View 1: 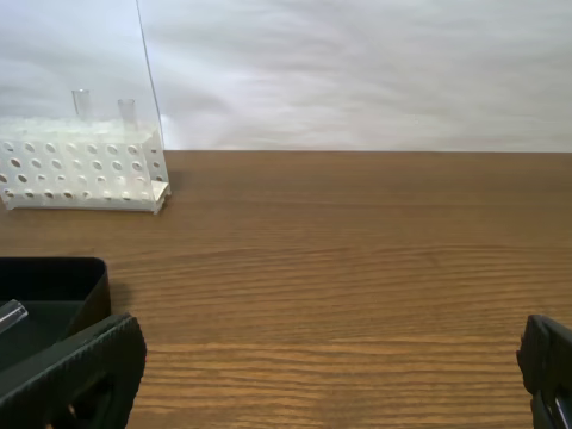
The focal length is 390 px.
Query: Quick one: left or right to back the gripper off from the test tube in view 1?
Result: Right.
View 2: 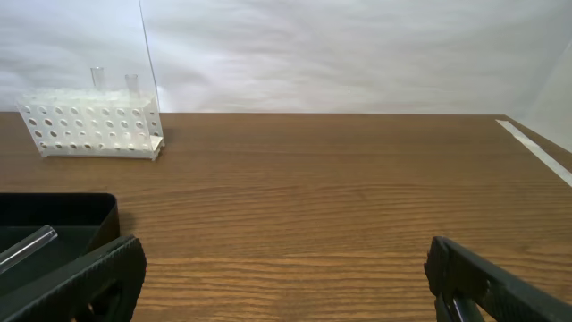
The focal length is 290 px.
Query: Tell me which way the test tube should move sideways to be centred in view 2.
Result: Right.
